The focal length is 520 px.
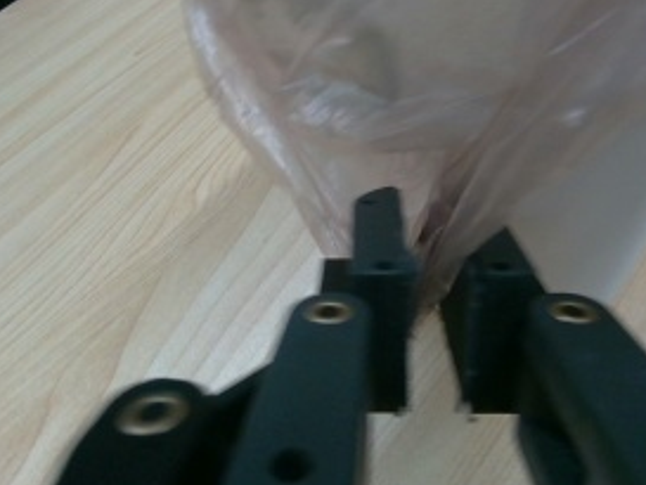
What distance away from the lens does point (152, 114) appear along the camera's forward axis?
0.299 meters

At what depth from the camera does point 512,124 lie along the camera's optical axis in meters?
0.106

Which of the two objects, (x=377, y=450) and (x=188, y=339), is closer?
(x=377, y=450)

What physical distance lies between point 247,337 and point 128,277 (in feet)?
0.224

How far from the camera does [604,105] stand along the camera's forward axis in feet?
0.338

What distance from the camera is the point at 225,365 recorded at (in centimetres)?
19.7

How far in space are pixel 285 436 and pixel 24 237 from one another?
0.849 feet

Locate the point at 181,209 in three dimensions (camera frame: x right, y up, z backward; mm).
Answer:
(-66, 16, -249)

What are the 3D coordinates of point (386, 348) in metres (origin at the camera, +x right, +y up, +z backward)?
(0.011, -0.017, -0.083)

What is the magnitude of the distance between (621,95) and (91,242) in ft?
0.758

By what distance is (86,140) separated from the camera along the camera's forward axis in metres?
0.302

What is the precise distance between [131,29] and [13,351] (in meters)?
0.231

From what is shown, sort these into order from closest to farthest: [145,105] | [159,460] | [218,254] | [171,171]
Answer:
[159,460] < [218,254] < [171,171] < [145,105]

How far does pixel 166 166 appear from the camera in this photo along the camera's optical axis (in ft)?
0.883

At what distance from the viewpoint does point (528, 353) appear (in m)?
0.074

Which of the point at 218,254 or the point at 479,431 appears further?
the point at 218,254

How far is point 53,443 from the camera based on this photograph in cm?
20.1

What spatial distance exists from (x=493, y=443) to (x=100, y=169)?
23.5cm

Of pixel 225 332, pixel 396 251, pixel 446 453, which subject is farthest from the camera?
pixel 225 332

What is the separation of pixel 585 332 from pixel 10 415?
0.220m

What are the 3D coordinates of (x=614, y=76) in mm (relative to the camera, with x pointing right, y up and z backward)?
(60, 34, -99)

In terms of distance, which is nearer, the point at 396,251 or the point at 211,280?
the point at 396,251

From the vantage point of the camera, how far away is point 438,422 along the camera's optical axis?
162 millimetres
